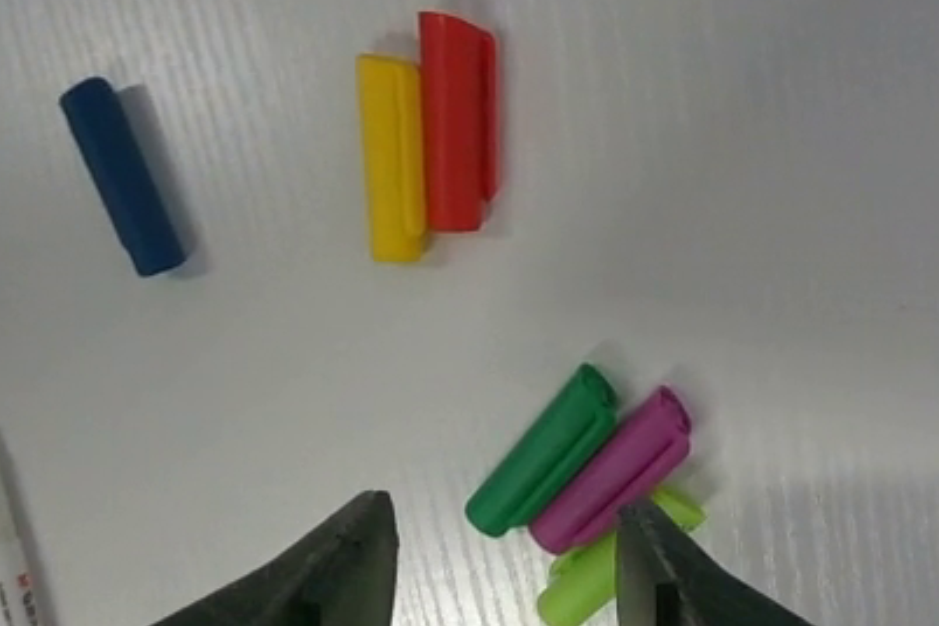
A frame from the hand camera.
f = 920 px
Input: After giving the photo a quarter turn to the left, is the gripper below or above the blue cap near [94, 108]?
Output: Above.
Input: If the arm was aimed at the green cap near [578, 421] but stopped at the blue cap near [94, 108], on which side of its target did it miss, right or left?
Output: Left.
